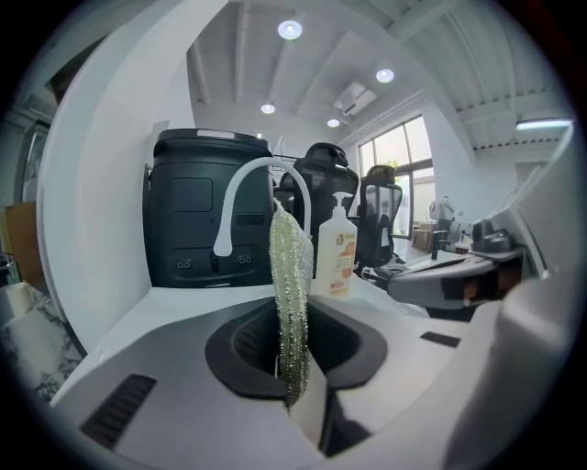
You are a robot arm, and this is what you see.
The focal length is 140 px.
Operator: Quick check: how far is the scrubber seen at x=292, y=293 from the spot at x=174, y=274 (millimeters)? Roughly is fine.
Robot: 556
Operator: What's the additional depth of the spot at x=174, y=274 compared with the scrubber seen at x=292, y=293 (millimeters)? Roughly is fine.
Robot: 327
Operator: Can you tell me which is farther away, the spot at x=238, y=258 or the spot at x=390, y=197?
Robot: spot at x=390, y=197
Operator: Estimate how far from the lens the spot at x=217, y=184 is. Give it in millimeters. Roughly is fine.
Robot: 455
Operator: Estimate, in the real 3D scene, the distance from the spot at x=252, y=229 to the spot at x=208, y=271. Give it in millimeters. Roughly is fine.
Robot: 233
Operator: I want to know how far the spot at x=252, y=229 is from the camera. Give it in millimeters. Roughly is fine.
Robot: 537
